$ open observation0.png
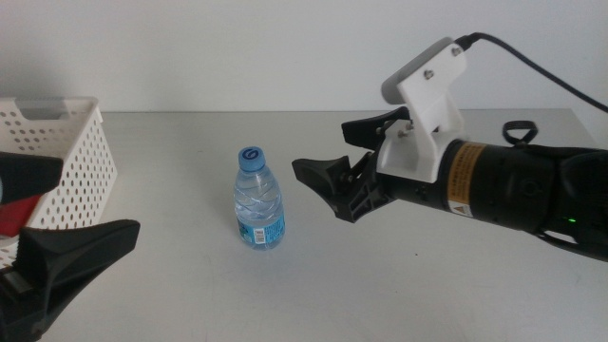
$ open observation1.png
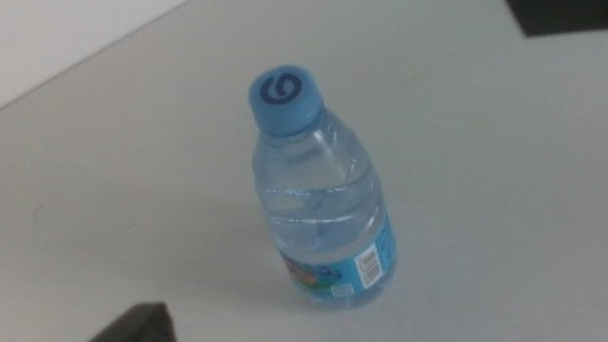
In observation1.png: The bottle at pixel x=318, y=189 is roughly 6 cm across.
